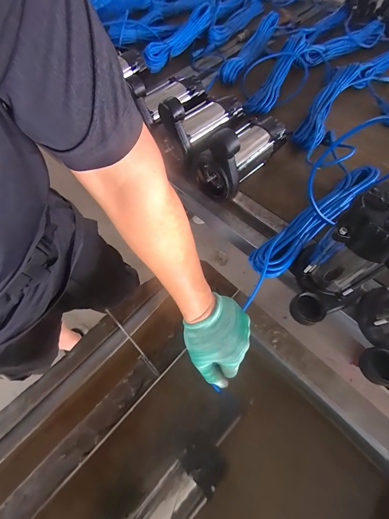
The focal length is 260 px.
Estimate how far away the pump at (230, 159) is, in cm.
58.9
